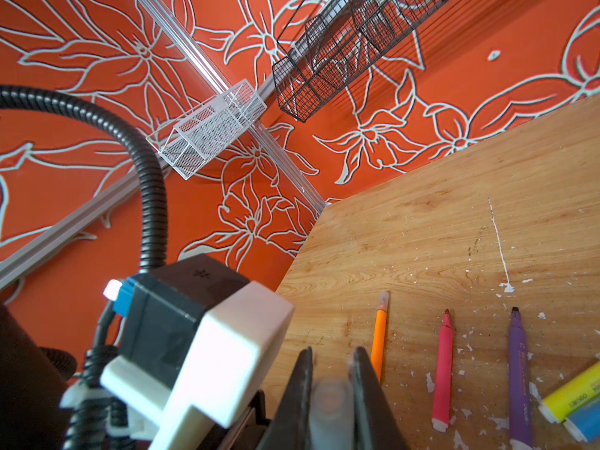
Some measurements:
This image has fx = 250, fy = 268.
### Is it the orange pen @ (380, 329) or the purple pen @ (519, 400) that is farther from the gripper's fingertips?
orange pen

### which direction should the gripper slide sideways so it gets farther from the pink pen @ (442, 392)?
left

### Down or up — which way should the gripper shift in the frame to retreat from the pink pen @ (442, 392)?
up

